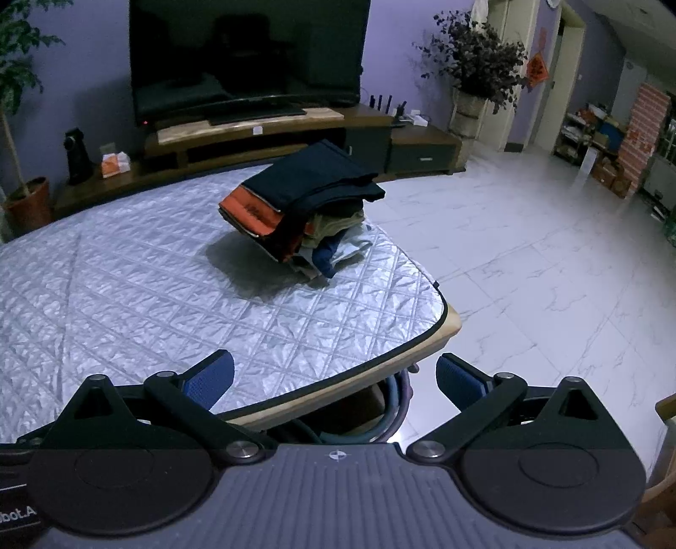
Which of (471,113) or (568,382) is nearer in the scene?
(568,382)

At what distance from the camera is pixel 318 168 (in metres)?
0.52

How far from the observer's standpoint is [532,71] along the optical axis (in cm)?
225.2

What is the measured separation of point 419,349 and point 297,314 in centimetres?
19.5

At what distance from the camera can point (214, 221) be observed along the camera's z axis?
25.54 inches

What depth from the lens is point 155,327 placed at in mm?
437

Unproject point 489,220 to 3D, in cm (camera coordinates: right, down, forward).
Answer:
(86.3, -35.9, 162.1)

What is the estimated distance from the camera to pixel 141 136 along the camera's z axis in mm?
1259

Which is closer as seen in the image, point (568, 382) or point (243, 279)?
point (568, 382)

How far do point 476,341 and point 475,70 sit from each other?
1509mm

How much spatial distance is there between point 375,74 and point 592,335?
1.86 meters

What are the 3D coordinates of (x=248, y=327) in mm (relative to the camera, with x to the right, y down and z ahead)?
(-129, 64, 461)

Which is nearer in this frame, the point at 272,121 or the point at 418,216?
the point at 272,121

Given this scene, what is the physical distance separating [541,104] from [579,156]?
110.3cm

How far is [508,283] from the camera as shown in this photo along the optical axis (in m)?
1.25

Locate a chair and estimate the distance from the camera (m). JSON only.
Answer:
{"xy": [380, 406], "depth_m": 0.692}

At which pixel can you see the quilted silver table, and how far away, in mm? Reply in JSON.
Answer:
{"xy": [127, 287], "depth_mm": 489}

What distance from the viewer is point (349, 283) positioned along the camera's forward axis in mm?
547

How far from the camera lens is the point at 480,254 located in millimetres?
1369
